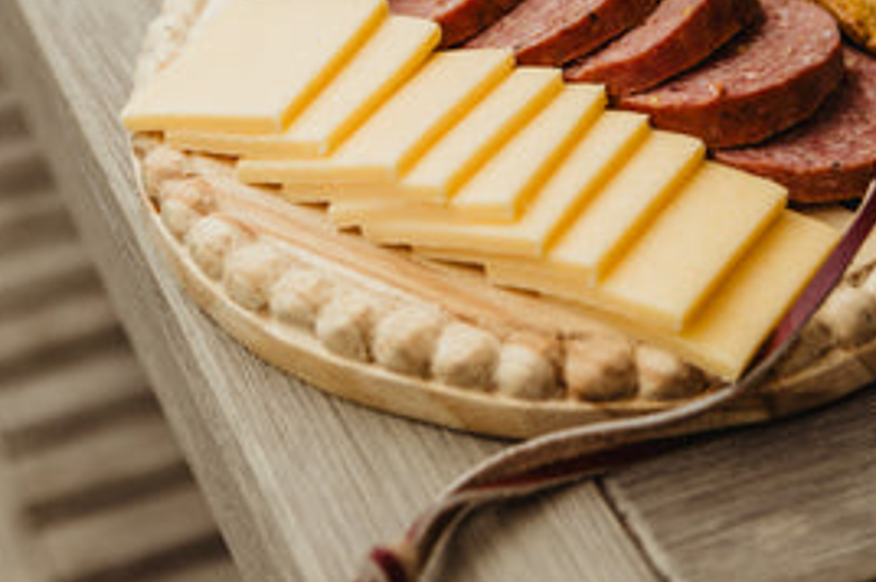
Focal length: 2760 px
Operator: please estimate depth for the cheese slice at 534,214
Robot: Close to 55.1 cm.
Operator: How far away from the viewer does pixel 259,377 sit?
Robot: 56.9 cm or so.
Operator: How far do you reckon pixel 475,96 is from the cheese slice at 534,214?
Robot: That's roughly 3.6 cm.
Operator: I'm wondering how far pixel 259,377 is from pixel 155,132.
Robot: They're about 6.3 cm apart.
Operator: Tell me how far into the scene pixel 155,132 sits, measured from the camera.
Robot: 59.9 cm.
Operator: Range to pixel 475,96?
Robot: Maybe 57.6 cm.
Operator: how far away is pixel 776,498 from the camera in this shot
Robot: Roughly 54.7 cm from the viewpoint.
